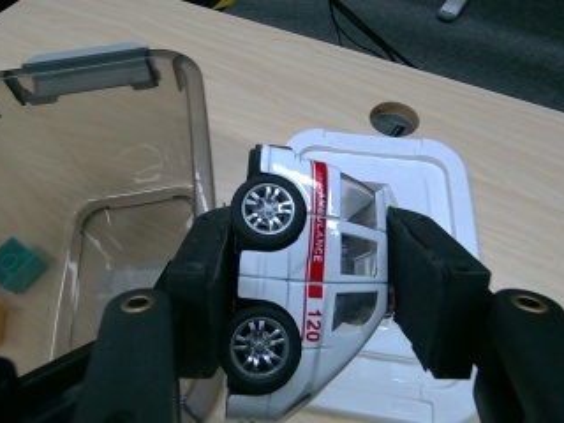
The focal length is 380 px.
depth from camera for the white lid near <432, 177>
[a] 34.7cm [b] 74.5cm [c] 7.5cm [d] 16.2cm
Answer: a
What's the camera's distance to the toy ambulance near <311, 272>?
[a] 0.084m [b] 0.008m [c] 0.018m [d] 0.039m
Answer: a
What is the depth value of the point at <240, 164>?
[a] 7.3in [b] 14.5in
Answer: b
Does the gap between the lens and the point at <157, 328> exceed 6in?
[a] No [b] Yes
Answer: a
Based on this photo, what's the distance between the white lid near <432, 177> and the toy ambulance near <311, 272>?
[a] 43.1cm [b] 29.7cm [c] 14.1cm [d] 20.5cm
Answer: b
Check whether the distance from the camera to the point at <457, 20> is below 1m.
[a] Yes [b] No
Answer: b
